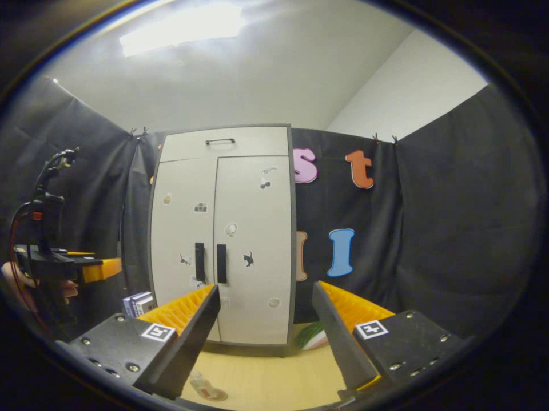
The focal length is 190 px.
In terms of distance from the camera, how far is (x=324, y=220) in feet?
3.422

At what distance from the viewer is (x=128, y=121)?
6.124 feet

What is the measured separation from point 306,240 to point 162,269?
76.7 cm

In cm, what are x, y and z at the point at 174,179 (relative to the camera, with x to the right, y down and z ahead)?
(-35.9, -10.9, 58.6)

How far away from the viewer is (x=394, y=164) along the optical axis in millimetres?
1071

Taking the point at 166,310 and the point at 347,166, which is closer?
the point at 166,310

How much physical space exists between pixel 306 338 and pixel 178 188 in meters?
0.838

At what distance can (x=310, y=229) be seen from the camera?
3.391 ft

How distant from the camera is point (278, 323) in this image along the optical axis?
1.637ft

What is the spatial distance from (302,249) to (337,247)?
0.694 ft

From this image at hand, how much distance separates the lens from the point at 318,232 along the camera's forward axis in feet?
3.378

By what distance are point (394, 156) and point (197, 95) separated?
231.8 centimetres

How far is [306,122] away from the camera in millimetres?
2580

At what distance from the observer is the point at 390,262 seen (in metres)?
0.937

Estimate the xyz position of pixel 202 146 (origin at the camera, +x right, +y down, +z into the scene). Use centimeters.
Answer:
(-27.2, -25.6, 62.6)

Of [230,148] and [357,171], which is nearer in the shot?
[230,148]

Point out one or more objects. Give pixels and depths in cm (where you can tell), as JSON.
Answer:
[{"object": "cabinet", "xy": [221, 245], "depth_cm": 53.1}, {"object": "round coaster", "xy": [218, 395]}]
